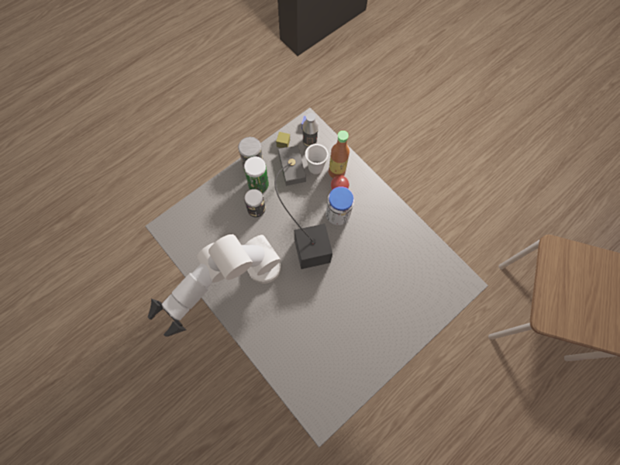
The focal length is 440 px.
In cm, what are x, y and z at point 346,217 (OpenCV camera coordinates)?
(11.4, -4.8, 140.1)

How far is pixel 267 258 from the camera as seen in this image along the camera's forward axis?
1.23 m

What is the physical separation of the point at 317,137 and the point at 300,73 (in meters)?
1.40

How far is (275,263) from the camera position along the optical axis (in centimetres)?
127.8

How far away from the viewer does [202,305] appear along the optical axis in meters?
2.26

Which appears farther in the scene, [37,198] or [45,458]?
[37,198]

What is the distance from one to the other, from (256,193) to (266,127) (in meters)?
1.33

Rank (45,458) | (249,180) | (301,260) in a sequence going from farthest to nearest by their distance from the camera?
(45,458) > (249,180) > (301,260)

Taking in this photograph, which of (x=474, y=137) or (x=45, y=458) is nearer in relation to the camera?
(x=45, y=458)

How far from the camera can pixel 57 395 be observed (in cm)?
210.3

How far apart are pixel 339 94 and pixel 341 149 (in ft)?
4.84

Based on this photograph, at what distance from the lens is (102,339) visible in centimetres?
219.4

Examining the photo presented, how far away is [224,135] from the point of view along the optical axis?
8.498ft

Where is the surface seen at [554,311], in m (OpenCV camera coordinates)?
(1.004, 0.326, 1.820)

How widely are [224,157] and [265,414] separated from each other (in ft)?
4.56

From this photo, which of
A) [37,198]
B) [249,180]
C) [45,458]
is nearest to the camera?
[249,180]

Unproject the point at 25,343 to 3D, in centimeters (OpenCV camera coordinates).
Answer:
(-139.5, 54.6, 217.9)

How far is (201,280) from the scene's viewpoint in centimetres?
123.8

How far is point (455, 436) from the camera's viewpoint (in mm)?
2079

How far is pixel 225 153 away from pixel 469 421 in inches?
74.41

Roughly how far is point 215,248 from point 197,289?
0.19 meters

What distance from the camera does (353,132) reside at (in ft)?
8.58

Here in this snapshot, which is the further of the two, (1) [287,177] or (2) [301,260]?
(1) [287,177]
